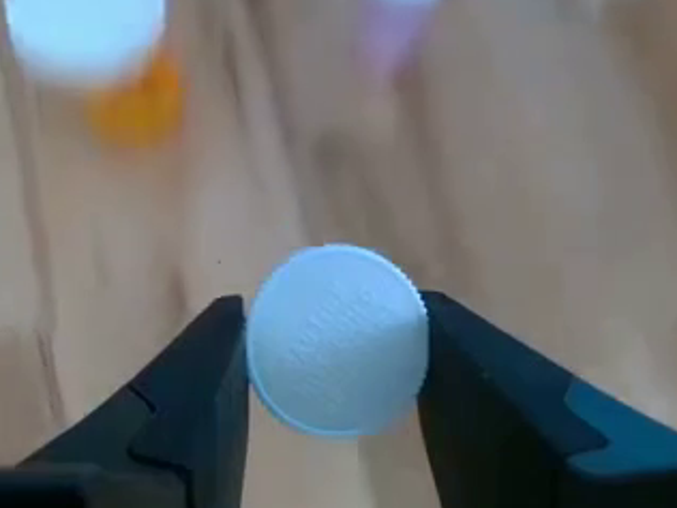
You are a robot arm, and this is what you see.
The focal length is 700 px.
[request] Any idea how far pixel (x=18, y=404) is from the white bottle cap at (x=335, y=339), in centimeters? Answer in JSON.
[reply] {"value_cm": 17.1}
[request] Any idea how far pixel (x=650, y=136) is from pixel (x=641, y=350), in centimeters? Answer in JSON.
[reply] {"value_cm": 7.7}
[request] Any idea how far pixel (x=654, y=142) is from pixel (x=333, y=277), in centimeters? Answer in JSON.
[reply] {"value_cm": 20.3}
[request] Any idea how far pixel (x=410, y=18) is from pixel (x=262, y=80), in centimeters? Answer in JSON.
[reply] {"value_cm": 6.0}
[request] Does the white bottle cap at (x=335, y=339) or pixel (x=650, y=136) sit farther from the camera? Answer in JSON.
[reply] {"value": "pixel (x=650, y=136)"}
[request] How far back from the lens is pixel (x=18, y=404), in centimeters? Answer in JSON.
[reply] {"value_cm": 22.4}
